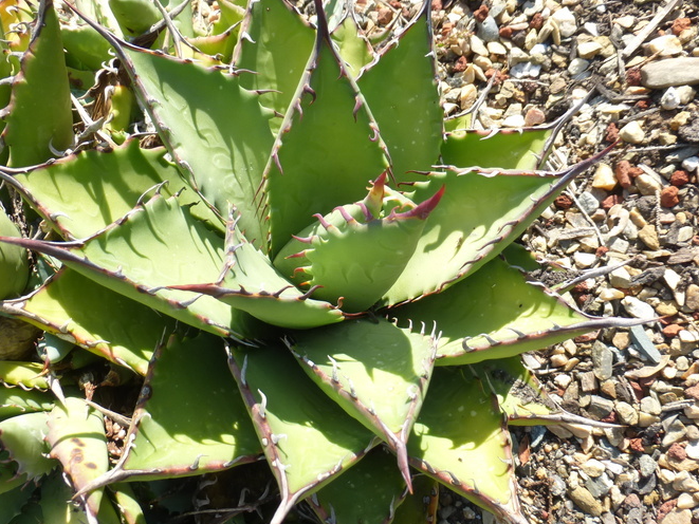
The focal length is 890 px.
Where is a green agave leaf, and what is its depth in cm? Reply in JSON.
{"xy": [153, 262], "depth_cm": 59.5}
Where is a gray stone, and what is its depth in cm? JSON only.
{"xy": [679, 72], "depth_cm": 78.0}
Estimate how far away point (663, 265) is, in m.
0.765
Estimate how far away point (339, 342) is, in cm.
61.9
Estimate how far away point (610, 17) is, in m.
0.817
